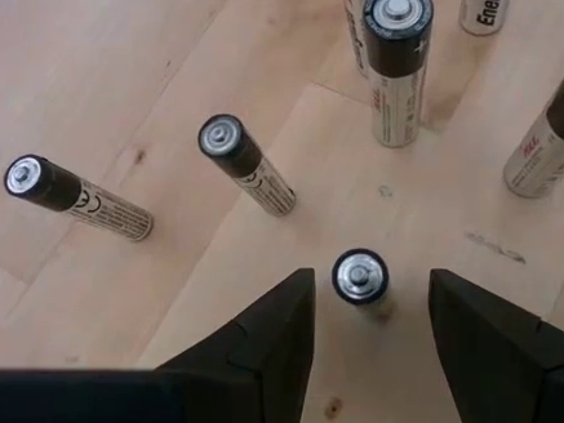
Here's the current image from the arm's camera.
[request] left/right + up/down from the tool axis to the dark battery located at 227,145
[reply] 1.3 inches to the left / 1.6 inches up
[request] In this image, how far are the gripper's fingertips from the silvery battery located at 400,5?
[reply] 2.6 inches
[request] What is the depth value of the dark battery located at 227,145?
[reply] 3.4 inches
